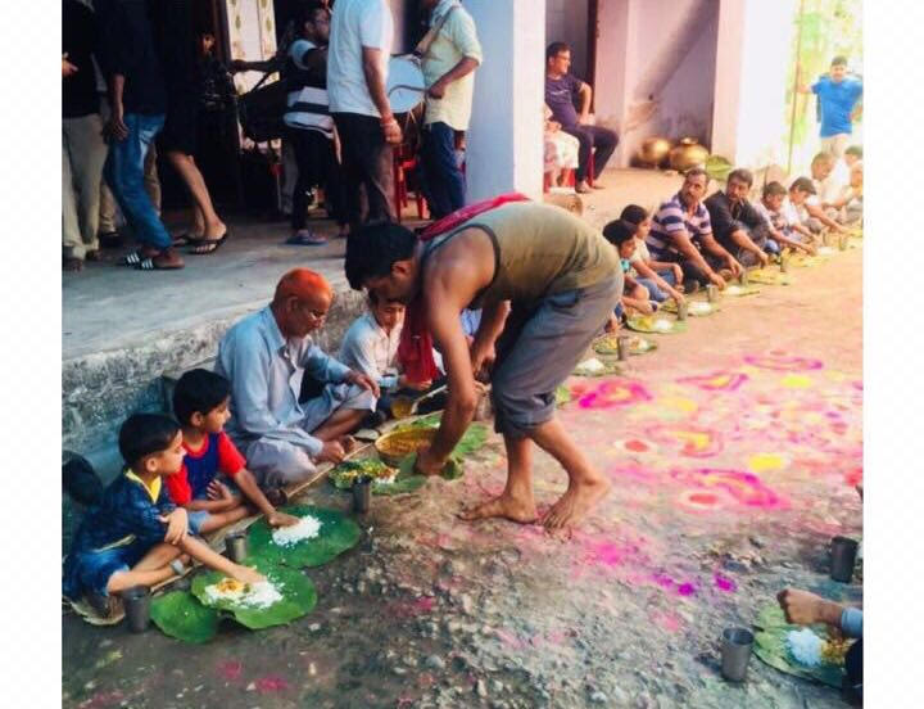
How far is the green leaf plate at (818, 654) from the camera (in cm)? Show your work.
Edges: (753, 626), (843, 669)
True span ~ 30.0 cm
Span in pixels = sqrt((843 - 753)**2 + (669 - 626)**2) = 100 px
Focal length ~ 850 px
Depth = focal length * true span / span in pixels = 850 * 30.0 / 100 = 255.0 cm
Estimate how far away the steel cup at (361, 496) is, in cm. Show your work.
Edges: (361, 477), (361, 515)
True span ~ 15.6 cm
Span in pixels = 515 - 477 = 38 px
Depth = focal length * true span / span in pixels = 850 * 15.6 / 38 = 348.9 cm
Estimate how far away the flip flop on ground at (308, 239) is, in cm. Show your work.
Edges: (286, 240), (326, 242)
True span ~ 29.0 cm
Span in pixels = sqrt((326 - 286)**2 + (242 - 240)**2) = 40 px
Depth = focal length * true span / span in pixels = 850 * 29.0 / 40 = 616.2 cm
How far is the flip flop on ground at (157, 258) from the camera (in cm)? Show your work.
Edges: (123, 261), (183, 259)
True span ~ 36.6 cm
Span in pixels = sqrt((183 - 123)**2 + (261 - 259)**2) = 60 px
Depth = focal length * true span / span in pixels = 850 * 36.6 / 60 = 518.5 cm
